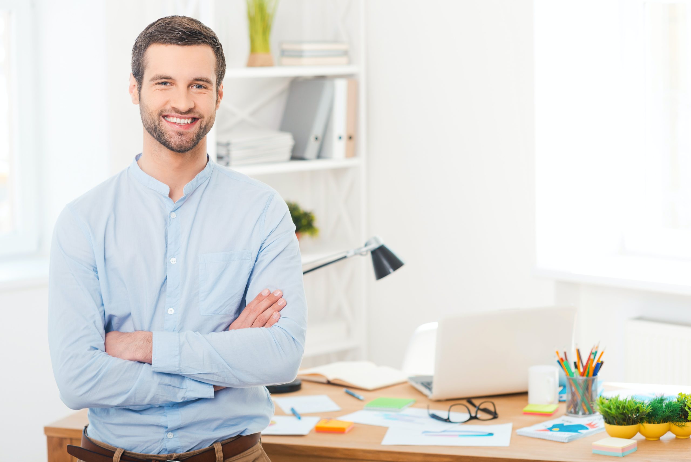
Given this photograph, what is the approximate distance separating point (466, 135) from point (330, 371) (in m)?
1.87

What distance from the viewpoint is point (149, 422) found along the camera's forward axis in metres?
3.09

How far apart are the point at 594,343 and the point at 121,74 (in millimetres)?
2195

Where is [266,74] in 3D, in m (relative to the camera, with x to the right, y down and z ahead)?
(-0.34, -0.68, 6.59)

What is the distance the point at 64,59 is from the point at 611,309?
8.20 feet

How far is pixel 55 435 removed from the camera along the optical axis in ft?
13.0

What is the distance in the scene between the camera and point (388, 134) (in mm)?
7134

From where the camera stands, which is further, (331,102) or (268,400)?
(331,102)

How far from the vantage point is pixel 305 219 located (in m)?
6.97

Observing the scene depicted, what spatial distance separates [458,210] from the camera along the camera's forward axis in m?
6.57

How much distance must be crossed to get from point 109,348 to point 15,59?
3.54 meters

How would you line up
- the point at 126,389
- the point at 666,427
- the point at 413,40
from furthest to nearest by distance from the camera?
1. the point at 413,40
2. the point at 666,427
3. the point at 126,389

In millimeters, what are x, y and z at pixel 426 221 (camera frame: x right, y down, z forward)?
(365, -44, 6846)

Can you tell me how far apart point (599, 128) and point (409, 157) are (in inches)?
43.8

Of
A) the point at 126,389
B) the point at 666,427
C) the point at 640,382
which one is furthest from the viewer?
the point at 640,382

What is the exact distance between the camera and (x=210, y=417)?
313 centimetres

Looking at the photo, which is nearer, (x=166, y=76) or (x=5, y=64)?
(x=166, y=76)

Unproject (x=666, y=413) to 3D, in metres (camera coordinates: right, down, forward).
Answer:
(0.76, 0.43, 3.60)

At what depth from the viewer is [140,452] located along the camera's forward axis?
10.1ft

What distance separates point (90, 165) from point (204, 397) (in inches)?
133

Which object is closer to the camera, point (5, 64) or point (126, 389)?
point (126, 389)

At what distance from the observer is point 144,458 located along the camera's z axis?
3.07m

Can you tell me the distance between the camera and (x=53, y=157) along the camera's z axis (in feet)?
21.6
